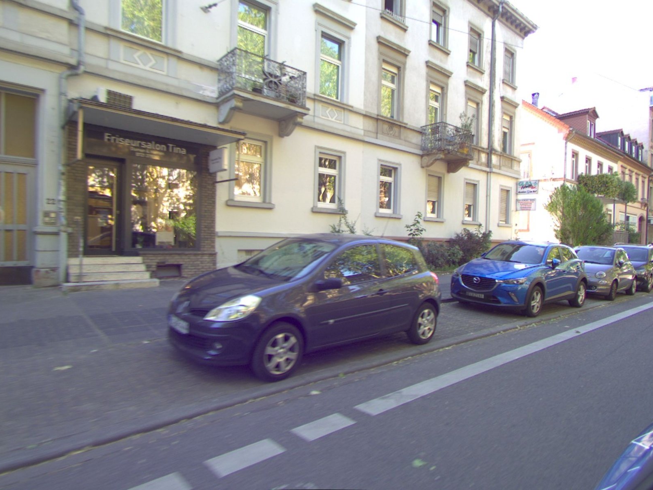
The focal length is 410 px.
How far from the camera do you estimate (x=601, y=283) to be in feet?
37.4

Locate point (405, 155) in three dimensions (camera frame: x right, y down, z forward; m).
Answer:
(3.00, -3.27, 15.45)

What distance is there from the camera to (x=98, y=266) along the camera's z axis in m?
8.37

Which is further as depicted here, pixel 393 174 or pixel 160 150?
pixel 393 174

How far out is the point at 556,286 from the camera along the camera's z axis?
8.91 metres

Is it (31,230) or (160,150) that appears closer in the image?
(31,230)

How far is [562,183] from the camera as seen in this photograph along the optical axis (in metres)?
26.0

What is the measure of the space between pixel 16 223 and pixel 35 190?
0.71 meters

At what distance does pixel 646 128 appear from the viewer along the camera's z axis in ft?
132

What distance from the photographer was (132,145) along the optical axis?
907 centimetres

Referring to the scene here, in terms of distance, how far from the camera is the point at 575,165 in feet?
88.9

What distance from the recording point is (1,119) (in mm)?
7653

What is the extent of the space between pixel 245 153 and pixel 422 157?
7050mm

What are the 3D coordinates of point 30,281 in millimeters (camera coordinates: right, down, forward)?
(-5948, 707, 8050)

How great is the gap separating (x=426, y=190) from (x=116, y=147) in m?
11.5

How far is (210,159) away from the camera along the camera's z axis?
401 inches

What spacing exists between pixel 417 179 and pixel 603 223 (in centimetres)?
1561

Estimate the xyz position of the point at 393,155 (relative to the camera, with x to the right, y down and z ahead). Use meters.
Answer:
(2.49, -3.18, 15.02)

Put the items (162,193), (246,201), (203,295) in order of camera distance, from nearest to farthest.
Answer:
(203,295) → (246,201) → (162,193)

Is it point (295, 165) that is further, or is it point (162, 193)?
point (162, 193)

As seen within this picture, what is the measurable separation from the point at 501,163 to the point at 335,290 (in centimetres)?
1809

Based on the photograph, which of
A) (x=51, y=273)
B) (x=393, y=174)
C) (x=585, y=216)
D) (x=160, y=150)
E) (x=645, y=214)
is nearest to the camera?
(x=51, y=273)

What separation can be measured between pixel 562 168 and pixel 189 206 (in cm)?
2440
